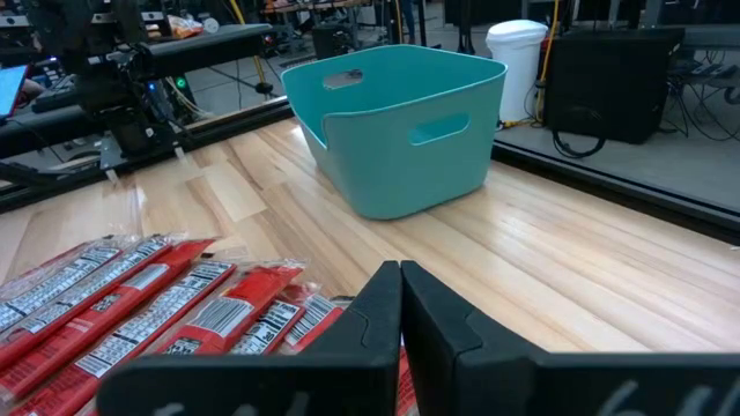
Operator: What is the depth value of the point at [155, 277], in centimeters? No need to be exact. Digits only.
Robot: 30
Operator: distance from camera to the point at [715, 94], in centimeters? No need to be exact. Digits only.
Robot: 242
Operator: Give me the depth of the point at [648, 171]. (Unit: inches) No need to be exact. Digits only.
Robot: 72
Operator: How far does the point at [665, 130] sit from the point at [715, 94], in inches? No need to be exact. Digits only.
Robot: 26
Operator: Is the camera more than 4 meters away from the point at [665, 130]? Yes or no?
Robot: no
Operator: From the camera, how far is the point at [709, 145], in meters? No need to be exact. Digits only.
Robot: 1.95
